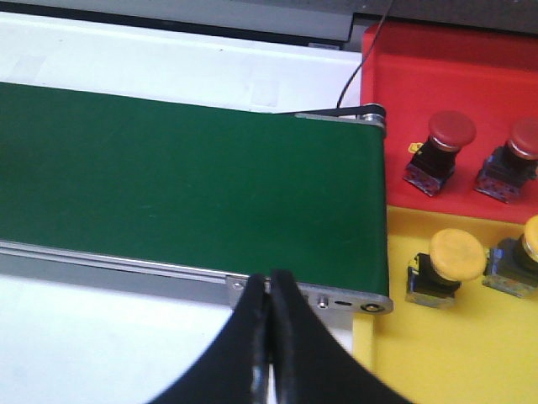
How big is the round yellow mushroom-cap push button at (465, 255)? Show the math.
True span ≈ 3.7 cm
Edges: (429, 255), (485, 255)
Span in pixels = 485 - 429 = 56 px
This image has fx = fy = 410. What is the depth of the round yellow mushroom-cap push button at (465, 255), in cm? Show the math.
Distance from the camera = focal length · true span / span in pixels = 410 · 3.7 / 56 = 27.1 cm
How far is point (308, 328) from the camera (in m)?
0.083
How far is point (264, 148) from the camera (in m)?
0.340
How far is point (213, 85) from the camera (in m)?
0.476
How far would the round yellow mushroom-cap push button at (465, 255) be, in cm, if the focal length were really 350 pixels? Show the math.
Distance from the camera = focal length · true span / span in pixels = 350 · 3.7 / 56 = 23.1 cm
